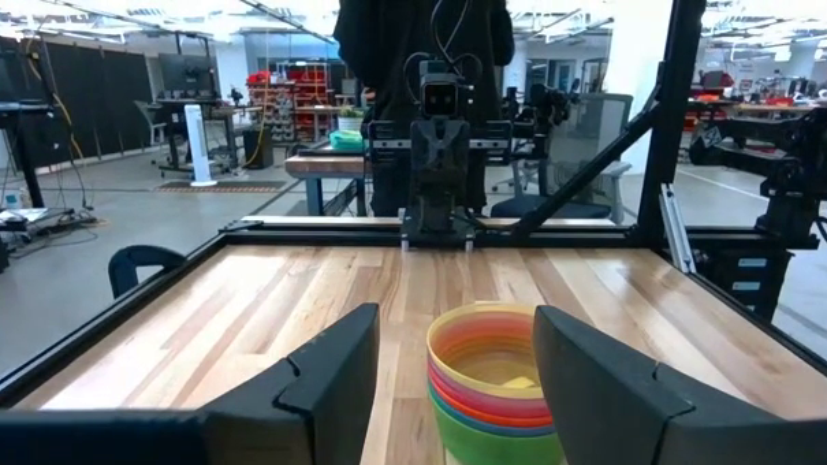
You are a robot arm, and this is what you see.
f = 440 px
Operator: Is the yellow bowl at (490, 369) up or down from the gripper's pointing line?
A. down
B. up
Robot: A. down
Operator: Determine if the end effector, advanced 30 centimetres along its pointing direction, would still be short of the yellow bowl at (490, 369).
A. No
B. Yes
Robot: A. No
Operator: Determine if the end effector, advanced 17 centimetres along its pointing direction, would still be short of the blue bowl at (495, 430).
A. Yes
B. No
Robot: B. No
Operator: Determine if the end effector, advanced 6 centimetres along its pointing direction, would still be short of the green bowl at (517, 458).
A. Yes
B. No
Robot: A. Yes
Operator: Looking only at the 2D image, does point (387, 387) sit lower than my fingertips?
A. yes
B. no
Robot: A. yes
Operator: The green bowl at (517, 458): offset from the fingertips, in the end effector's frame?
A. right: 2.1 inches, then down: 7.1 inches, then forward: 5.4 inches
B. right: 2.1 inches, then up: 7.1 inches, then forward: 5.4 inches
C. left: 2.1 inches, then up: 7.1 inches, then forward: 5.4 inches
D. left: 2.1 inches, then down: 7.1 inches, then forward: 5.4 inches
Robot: A. right: 2.1 inches, then down: 7.1 inches, then forward: 5.4 inches
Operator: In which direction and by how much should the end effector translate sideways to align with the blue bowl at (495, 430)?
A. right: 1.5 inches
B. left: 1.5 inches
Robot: A. right: 1.5 inches
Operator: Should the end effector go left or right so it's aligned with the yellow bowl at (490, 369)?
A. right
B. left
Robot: A. right
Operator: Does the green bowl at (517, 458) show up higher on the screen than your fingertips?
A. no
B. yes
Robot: A. no
